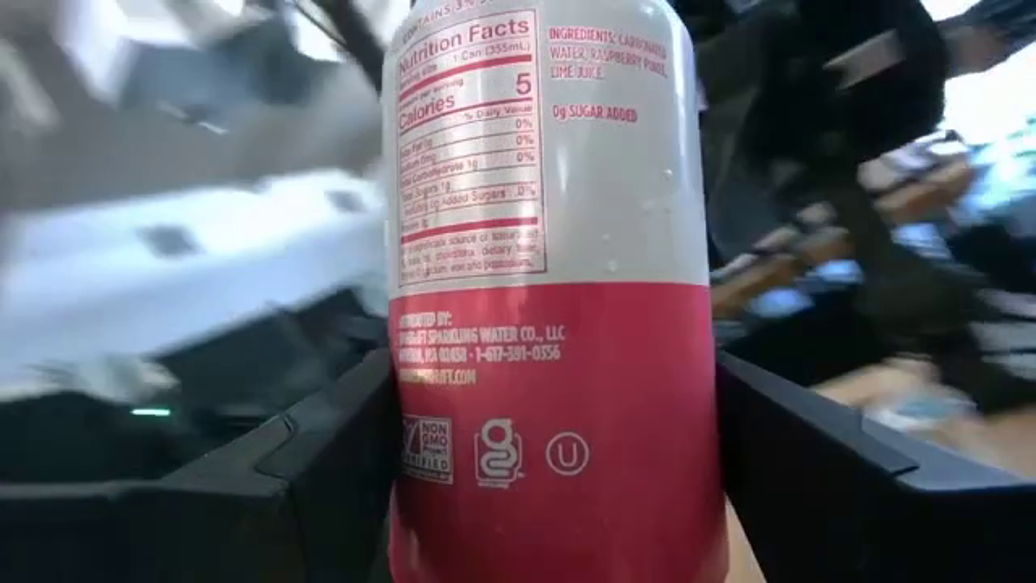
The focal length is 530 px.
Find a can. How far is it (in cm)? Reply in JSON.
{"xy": [559, 491], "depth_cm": 7.6}
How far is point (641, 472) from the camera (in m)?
0.078
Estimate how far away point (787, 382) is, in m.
0.089
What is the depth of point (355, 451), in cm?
7.5
